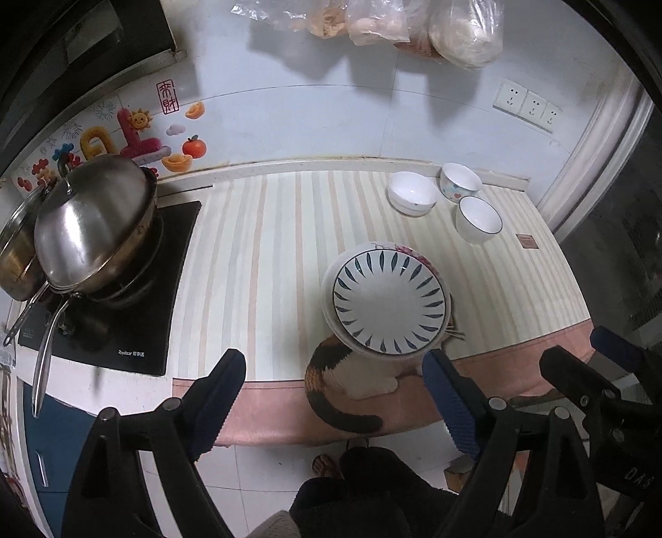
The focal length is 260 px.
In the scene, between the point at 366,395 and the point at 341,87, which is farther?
the point at 341,87

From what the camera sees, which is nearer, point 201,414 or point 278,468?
point 201,414

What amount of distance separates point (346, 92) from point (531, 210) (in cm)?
65.1

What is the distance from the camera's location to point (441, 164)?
590 millimetres

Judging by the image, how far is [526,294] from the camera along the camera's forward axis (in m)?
0.446

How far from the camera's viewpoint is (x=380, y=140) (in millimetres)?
527

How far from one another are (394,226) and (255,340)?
0.348 meters

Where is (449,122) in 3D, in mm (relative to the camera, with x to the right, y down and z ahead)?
(276, -376, 475)

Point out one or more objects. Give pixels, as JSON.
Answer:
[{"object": "pot", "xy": [91, 223]}]

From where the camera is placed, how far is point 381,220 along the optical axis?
1.691ft

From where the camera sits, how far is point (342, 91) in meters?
0.410

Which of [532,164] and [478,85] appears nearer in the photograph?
[478,85]

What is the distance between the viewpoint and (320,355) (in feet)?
1.220

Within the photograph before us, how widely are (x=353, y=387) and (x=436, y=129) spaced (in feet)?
1.903

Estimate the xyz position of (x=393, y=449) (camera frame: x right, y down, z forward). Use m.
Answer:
(0.266, 0.741, 0.923)

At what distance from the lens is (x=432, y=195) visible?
0.503 meters

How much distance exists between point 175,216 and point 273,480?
3.478 ft

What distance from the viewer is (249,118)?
17.33 inches
